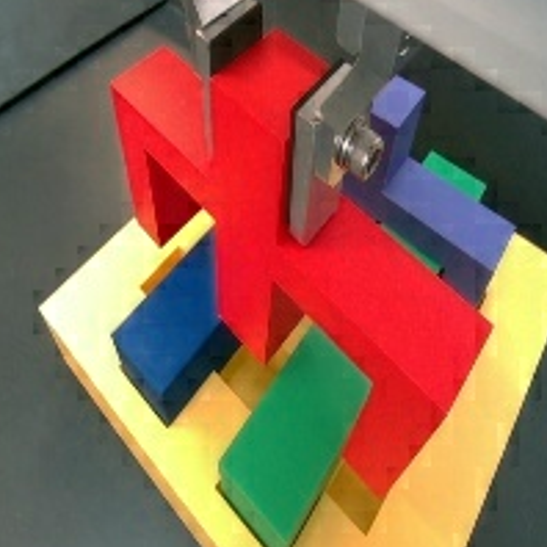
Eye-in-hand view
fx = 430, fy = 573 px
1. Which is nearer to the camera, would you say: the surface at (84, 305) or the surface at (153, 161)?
surface at (153, 161)
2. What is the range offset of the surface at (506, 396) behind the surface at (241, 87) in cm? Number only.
10.3
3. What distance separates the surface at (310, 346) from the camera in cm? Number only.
21.0
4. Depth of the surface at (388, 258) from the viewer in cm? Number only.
14.8
